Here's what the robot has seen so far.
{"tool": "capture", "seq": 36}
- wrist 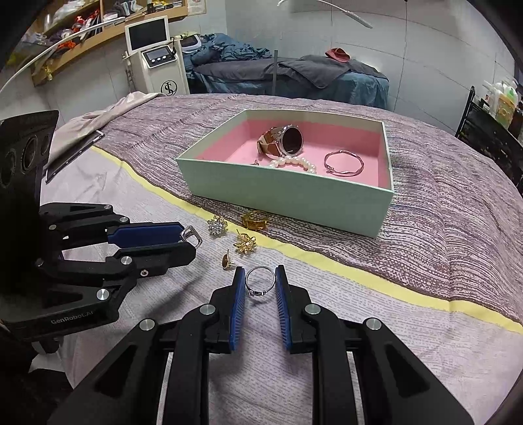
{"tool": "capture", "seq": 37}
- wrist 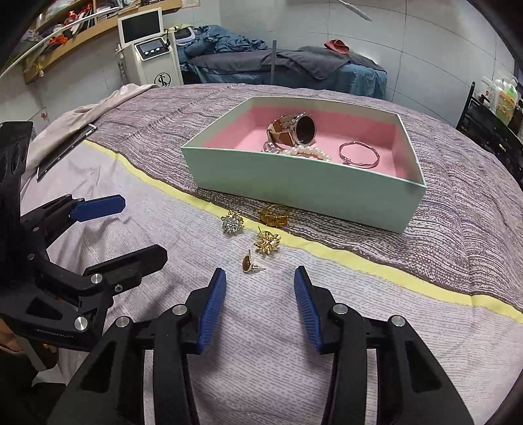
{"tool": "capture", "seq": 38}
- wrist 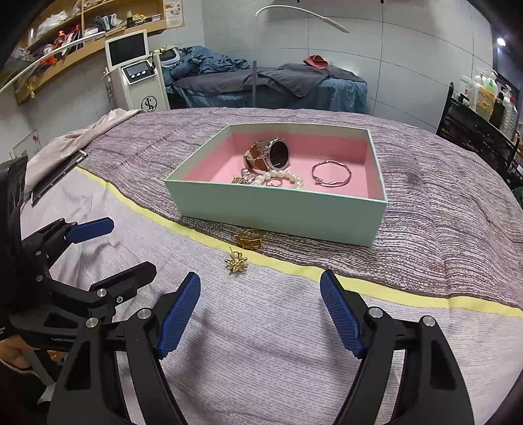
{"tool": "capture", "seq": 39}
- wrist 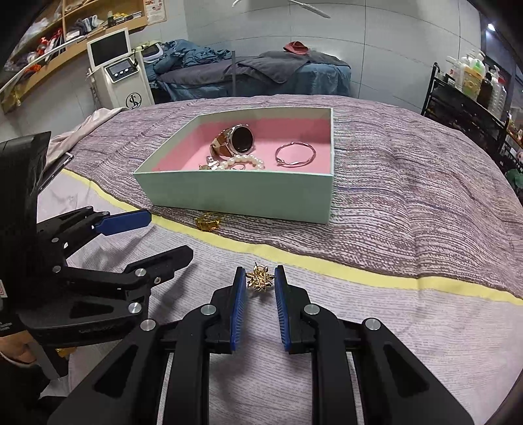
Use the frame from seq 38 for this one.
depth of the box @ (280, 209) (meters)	0.155
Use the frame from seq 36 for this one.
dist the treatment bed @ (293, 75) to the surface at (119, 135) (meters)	0.727
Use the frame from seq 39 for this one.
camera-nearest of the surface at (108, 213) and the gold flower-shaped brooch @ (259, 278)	gold flower-shaped brooch @ (259, 278)
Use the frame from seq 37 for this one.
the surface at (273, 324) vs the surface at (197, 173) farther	surface at (197, 173)
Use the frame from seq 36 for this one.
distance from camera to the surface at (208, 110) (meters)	0.417
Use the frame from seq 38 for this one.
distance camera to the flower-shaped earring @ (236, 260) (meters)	0.160
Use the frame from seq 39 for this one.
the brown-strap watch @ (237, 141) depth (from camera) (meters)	0.236
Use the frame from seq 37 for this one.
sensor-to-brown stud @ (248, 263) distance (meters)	0.135
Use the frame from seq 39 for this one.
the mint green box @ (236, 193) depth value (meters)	0.161
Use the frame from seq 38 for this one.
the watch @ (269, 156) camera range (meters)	0.231
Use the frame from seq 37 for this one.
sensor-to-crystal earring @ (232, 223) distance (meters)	0.153
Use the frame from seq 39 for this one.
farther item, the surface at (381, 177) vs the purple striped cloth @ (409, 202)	surface at (381, 177)
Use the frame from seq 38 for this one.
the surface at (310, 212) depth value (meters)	0.147
